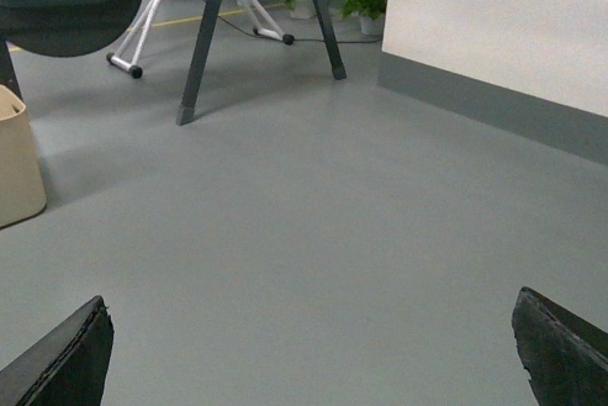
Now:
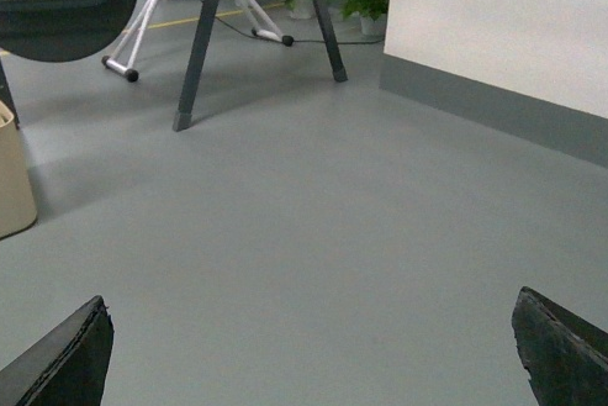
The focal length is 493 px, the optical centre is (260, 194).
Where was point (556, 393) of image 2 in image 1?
on the gripper
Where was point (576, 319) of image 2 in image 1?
on the gripper
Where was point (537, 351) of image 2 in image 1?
on the gripper
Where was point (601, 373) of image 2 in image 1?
on the gripper
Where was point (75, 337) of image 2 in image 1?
on the gripper
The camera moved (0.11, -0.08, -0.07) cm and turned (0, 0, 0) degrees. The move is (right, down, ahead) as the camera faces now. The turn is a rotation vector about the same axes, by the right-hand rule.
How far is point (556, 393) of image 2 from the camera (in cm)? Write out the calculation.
In image 1: it moves with the camera, so can't triangulate
Estimated depth: about 8.6 cm
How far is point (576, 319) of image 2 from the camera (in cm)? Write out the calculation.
In image 1: it moves with the camera, so can't triangulate
Estimated depth: about 8.7 cm
